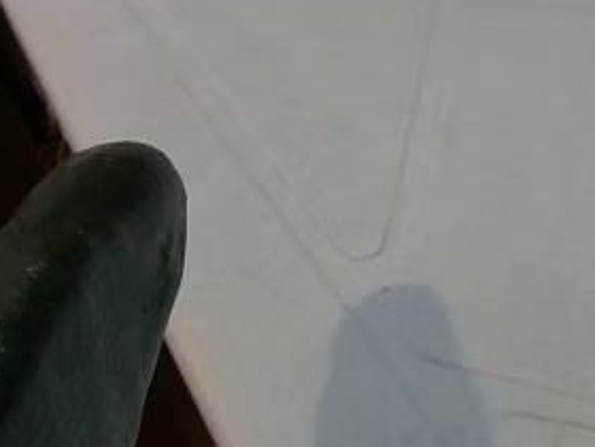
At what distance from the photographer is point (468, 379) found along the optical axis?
0.454ft

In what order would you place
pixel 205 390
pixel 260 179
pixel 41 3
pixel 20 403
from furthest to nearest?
pixel 41 3
pixel 260 179
pixel 205 390
pixel 20 403

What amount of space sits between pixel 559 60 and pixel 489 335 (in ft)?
0.247

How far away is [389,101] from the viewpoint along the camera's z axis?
0.188m

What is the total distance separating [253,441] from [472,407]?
34 mm

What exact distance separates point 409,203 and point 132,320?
0.290ft

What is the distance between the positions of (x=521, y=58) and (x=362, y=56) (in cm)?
3.7

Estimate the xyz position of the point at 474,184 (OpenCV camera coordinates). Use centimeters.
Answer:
(3.5, -0.8, 16.6)

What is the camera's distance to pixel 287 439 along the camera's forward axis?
0.451 ft

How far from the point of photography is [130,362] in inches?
3.46

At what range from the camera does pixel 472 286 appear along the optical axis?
0.150 m

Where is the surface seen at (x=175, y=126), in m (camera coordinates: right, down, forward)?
(-0.027, -0.022, 0.195)

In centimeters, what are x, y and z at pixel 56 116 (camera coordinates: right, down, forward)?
(-5.6, -2.6, 20.8)

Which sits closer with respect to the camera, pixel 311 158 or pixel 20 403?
pixel 20 403

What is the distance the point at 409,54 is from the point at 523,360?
0.086m

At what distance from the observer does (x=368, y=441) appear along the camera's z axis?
0.441ft

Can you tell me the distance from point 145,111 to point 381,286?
77 mm

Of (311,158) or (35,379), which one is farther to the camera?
(311,158)

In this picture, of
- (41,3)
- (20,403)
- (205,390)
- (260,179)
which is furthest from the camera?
(41,3)

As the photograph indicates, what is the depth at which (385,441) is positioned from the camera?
5.27 inches

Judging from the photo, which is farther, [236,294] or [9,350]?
[236,294]

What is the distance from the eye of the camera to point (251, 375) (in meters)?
0.147

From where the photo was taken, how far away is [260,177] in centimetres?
17.8
